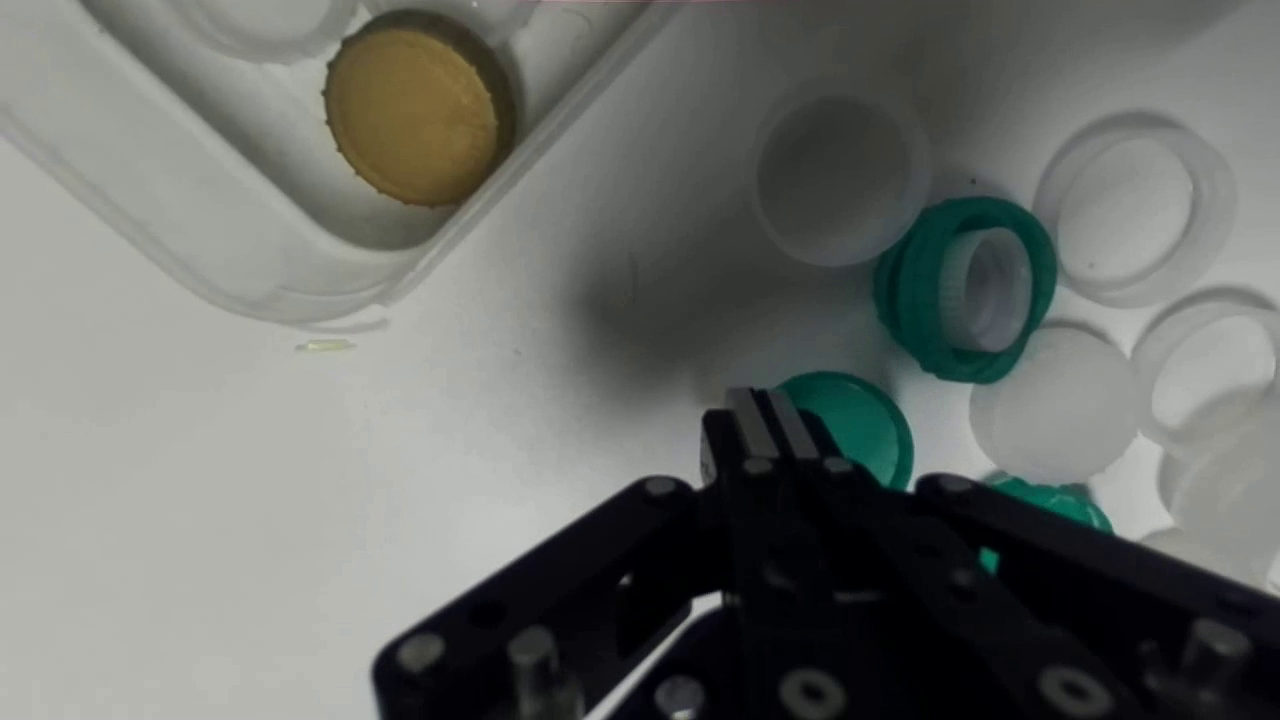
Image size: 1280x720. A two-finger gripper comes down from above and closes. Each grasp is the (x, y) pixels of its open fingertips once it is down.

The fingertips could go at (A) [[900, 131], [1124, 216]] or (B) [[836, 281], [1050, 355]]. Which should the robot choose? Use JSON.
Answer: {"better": "B", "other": "slips"}

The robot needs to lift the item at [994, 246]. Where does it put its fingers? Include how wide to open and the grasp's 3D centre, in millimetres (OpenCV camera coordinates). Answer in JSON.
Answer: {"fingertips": [[824, 209], [1073, 370]], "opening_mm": 75, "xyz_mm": [77, -16, 164]}

